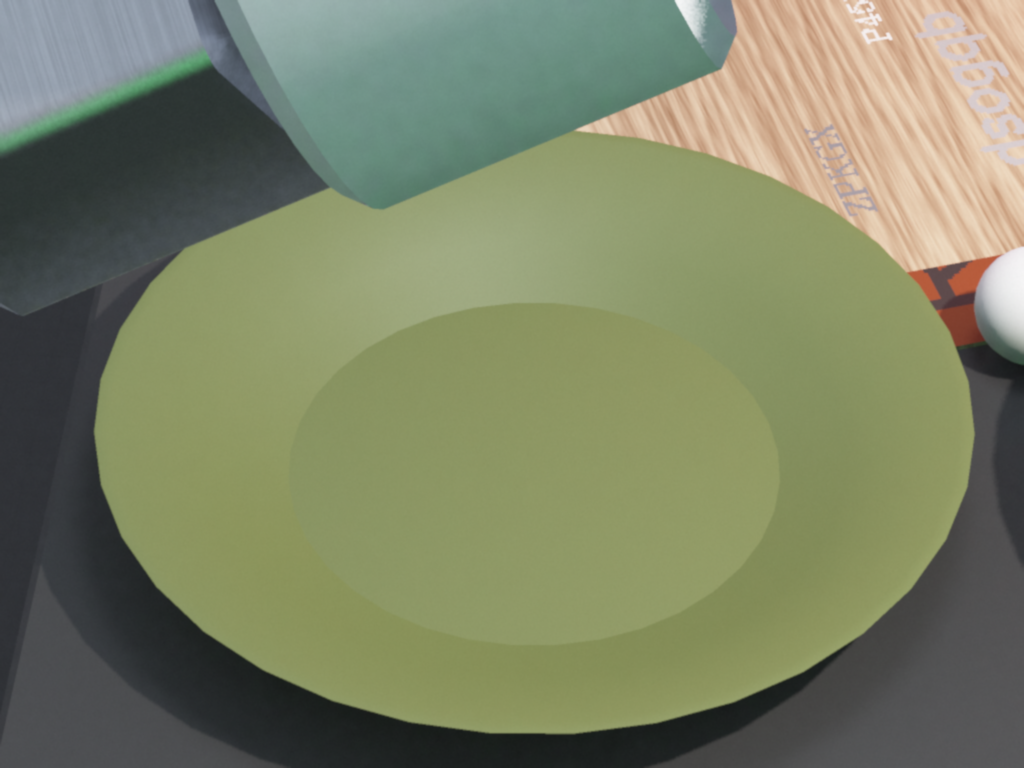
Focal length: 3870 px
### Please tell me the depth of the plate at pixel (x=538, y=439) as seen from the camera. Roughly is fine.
85 cm

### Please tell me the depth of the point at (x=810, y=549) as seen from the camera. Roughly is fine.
82 cm

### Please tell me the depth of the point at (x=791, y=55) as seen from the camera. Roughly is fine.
96 cm

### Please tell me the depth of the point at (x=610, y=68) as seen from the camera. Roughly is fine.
45 cm

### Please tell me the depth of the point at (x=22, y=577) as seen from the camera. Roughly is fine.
206 cm

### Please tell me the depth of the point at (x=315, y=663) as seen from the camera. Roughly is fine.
78 cm

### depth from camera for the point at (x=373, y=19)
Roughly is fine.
44 cm

